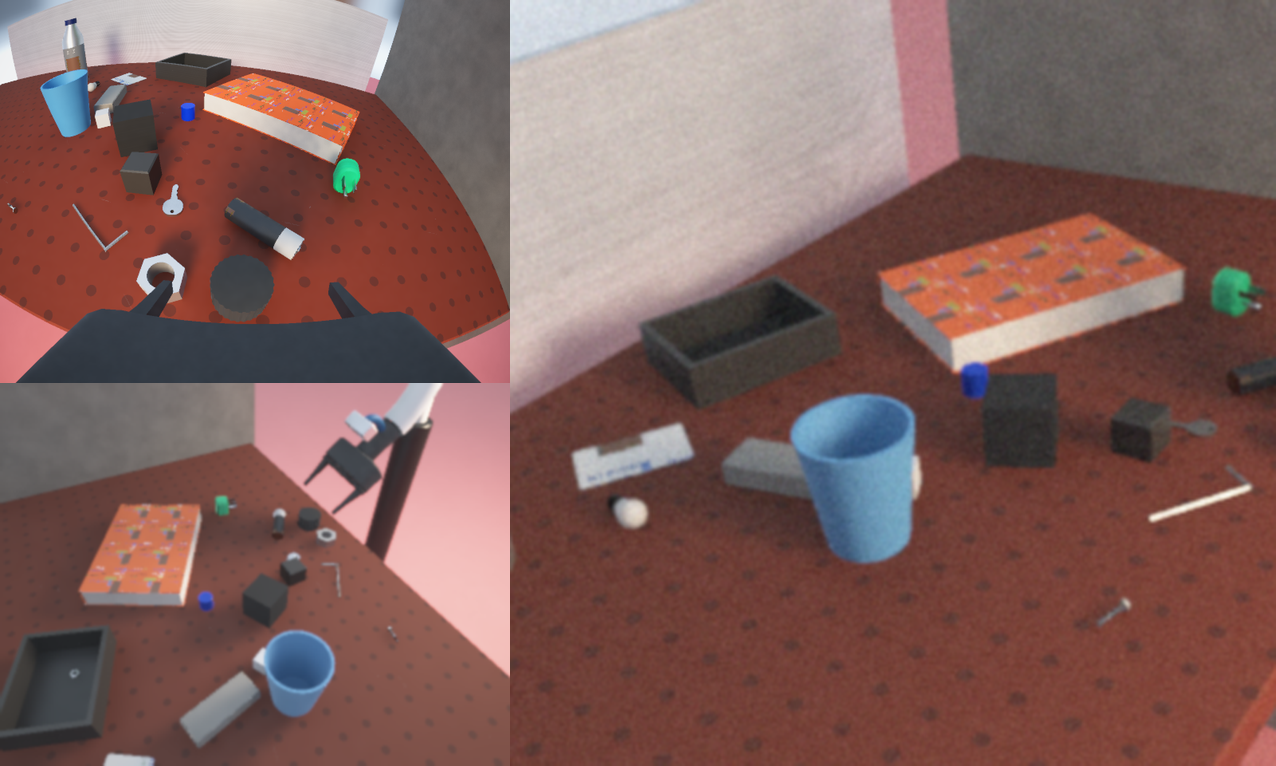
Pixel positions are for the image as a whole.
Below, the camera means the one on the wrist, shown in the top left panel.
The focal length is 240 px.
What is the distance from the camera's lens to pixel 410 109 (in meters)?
0.45

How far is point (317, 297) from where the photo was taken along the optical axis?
0.559 ft

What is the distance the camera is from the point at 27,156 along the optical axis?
0.23m

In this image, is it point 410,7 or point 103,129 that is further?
point 410,7

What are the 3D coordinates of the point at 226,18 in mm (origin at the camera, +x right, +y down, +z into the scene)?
(-85, -507, 556)

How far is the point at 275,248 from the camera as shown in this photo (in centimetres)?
18.8

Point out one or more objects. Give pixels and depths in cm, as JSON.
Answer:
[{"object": "nut", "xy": [159, 267], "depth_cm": 16.2}, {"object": "cube", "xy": [134, 128], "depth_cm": 24.1}, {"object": "cap", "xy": [241, 287], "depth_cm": 14.4}, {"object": "hex key", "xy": [94, 234], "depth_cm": 17.6}, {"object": "plug", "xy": [346, 174], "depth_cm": 24.0}, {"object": "battery", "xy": [263, 228], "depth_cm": 19.0}]

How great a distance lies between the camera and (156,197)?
221 mm

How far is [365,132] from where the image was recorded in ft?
1.28

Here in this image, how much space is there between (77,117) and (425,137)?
2.073ft

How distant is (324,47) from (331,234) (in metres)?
0.64

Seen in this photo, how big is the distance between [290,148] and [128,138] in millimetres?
208

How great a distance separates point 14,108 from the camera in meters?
0.34

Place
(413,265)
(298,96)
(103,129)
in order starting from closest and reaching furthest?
(413,265) < (103,129) < (298,96)

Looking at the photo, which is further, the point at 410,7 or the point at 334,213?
the point at 410,7

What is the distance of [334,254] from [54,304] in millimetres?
248

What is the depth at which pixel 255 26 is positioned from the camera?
0.58 metres

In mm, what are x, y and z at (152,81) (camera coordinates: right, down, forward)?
(-225, -242, 445)
